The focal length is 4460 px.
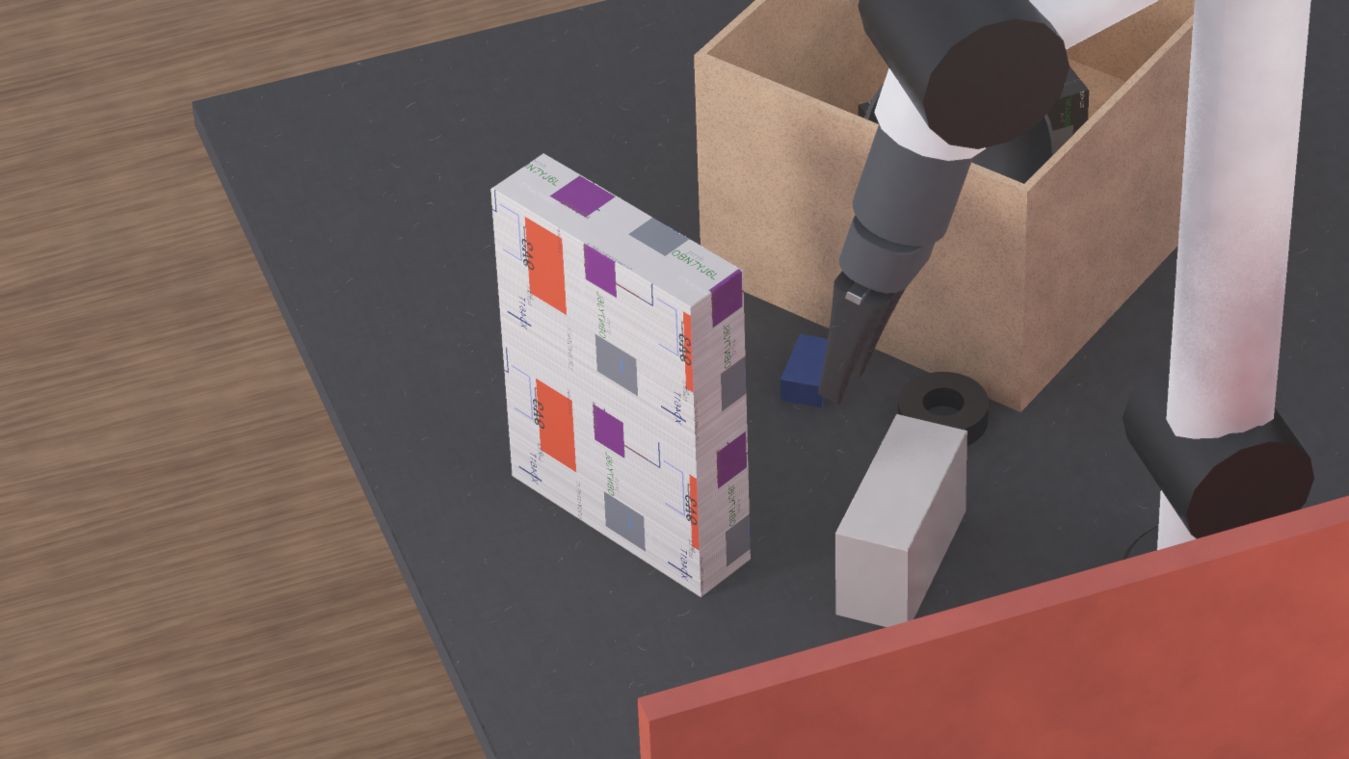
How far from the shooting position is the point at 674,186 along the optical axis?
3645 millimetres

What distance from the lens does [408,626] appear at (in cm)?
435.8

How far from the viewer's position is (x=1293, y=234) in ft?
11.732

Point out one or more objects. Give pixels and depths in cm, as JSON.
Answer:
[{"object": "block", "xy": [805, 372], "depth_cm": 343.8}, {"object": "box", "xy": [624, 372], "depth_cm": 320.2}]

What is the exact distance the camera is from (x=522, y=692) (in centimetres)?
322.3

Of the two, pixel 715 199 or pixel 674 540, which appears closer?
pixel 674 540

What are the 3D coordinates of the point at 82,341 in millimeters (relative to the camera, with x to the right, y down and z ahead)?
(-623, -40, 4687)

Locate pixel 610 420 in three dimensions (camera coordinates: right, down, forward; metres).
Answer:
(-0.047, 0.030, 3.250)

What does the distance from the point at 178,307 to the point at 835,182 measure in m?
1.472

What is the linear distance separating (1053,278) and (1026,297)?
4.0cm

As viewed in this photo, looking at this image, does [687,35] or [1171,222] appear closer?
[1171,222]

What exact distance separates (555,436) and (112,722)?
1095 mm

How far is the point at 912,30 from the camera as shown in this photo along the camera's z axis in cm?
276.6

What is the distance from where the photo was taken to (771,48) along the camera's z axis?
3.503 metres

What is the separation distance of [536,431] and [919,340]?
0.324m

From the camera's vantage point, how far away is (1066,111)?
3577 mm

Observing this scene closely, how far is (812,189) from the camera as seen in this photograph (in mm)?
3423
